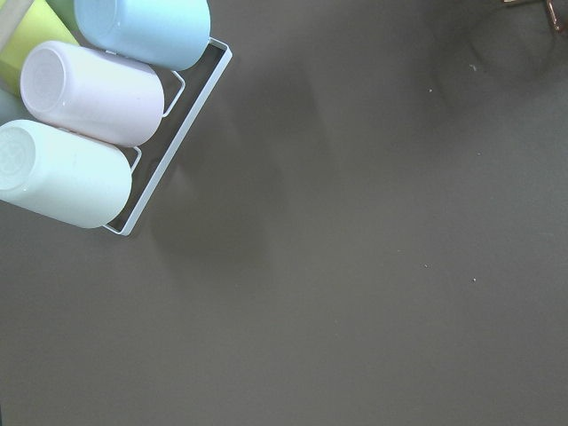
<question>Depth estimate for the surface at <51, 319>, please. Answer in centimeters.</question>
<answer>I'd estimate 42.2 cm.</answer>
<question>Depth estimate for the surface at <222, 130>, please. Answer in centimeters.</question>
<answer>I'd estimate 42.9 cm.</answer>
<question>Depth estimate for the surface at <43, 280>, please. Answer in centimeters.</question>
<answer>I'd estimate 43.2 cm.</answer>
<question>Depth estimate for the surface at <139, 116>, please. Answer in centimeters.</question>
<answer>I'd estimate 32.9 cm.</answer>
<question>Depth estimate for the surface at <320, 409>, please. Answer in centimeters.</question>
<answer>I'd estimate 36.4 cm.</answer>
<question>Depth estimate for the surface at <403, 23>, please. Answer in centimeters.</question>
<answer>I'd estimate 41.8 cm.</answer>
